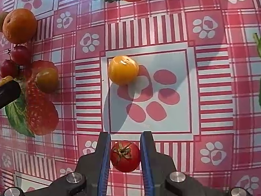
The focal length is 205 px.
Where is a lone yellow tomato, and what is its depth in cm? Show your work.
Position in the image: (123, 70)
Opposite edges: (107, 69), (138, 71)
Span in the image = √((138 − 107)² + (71 − 69)²) = 31 px
True span ≈ 2.3 cm
Distance from the camera = focal length × true span / span in the image = 205 × 2.3 / 31 = 15.2 cm
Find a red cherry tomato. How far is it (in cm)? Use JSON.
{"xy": [125, 155], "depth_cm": 11.5}
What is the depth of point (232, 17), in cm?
13.6
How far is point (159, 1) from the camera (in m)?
0.158
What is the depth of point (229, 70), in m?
0.136
